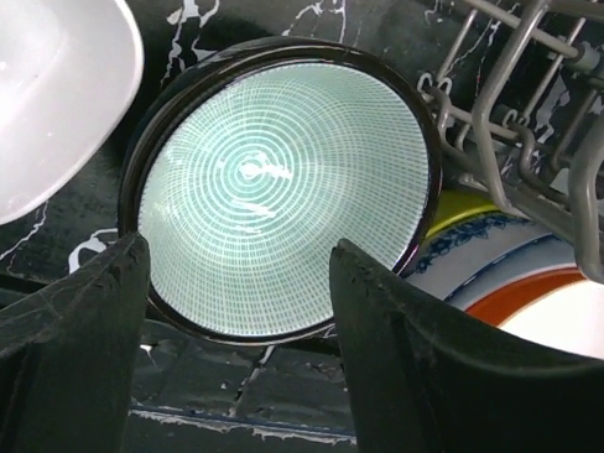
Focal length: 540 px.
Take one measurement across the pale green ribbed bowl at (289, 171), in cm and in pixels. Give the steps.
Actual size: about 10.9 cm
Edge pixels: (162, 298), (400, 99)
Apparent size = sqrt((400 - 162)^2 + (298 - 99)^2) = 310 px
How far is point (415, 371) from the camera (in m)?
0.076
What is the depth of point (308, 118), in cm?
22.0
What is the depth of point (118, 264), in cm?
11.9
